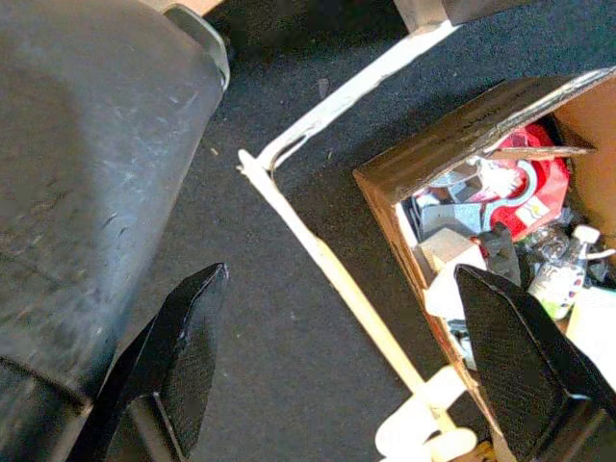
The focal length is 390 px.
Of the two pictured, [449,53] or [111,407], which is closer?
[111,407]

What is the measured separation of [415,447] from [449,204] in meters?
0.463

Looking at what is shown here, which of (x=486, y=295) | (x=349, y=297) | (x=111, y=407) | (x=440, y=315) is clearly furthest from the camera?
(x=349, y=297)

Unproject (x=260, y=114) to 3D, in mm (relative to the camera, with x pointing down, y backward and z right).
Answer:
(-155, -542, -66)

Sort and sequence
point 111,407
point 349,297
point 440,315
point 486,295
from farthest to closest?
point 349,297, point 440,315, point 486,295, point 111,407

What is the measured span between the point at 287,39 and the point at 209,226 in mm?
281

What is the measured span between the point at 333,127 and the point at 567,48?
0.371 metres

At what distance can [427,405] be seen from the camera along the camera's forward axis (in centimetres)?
67.6

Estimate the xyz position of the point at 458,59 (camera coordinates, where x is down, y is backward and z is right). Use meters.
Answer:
(-0.236, -0.552, 0.215)

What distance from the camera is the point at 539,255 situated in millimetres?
591

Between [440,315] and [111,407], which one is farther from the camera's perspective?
[440,315]

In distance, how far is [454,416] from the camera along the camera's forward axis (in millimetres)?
682

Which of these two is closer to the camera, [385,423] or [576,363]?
[576,363]

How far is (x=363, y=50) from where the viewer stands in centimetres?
54.5

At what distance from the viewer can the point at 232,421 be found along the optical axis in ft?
2.163

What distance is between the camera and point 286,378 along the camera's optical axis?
0.644 metres

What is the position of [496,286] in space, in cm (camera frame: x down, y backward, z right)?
(1.5, -9.2, 4.5)

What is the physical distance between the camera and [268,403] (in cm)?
65.6

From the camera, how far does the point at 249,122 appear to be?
1.773 feet

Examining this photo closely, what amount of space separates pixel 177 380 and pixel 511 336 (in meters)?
0.069

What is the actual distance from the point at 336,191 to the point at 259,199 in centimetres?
11.3

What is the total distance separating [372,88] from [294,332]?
0.388m

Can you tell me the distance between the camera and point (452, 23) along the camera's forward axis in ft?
1.671
